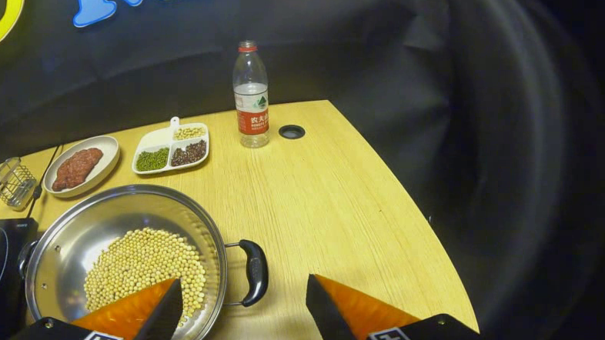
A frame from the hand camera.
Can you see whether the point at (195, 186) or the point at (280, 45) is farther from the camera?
The point at (280, 45)
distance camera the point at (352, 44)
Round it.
53 centimeters
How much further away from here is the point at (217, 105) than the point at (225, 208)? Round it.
21 centimeters
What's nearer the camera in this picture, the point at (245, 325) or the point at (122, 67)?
The point at (245, 325)
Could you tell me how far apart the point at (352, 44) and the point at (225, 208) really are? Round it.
52 centimeters
